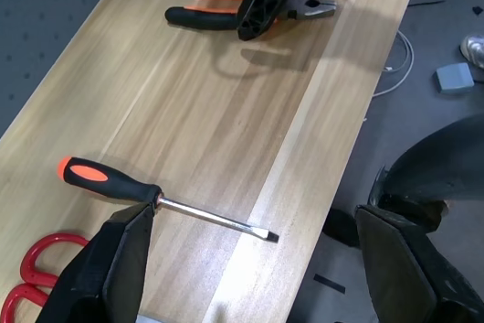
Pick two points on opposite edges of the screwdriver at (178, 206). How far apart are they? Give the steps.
Real size ≈ 17.9 cm
Opposite edges: (59, 164), (278, 241)
Size in the image = √((278 - 59)² + (241 - 164)²) = 232 px
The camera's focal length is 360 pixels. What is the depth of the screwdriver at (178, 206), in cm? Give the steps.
Depth = focal length × real size / size in the image = 360 × 17.9 / 232 = 27.8 cm
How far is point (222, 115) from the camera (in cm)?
30.8
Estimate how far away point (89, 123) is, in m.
0.318
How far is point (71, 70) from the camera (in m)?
0.339
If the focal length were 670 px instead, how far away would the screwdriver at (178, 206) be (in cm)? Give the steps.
Depth = focal length × real size / size in the image = 670 × 17.9 / 232 = 51.7 cm
